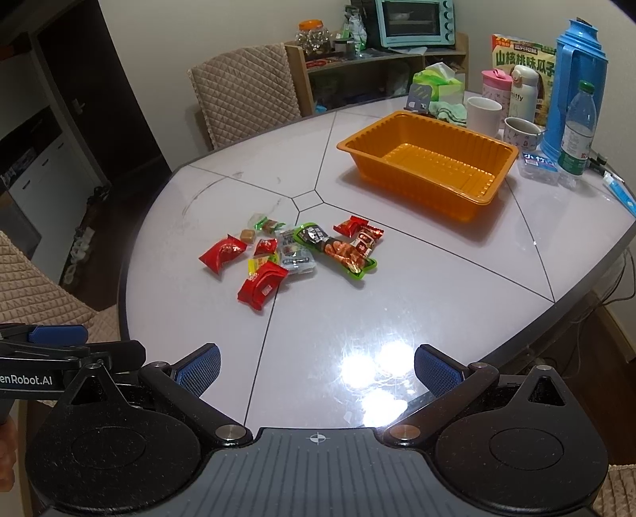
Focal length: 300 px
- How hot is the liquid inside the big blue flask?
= The photo can't tell.
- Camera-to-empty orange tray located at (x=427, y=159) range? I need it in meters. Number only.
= 0.533
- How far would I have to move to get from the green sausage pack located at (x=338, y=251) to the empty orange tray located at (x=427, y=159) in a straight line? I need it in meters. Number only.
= 0.315
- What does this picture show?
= A robot gripper faces a round white table holding an orange tray, a pile of small wrapped snacks, and some cups and bottles, with padded chairs around it.
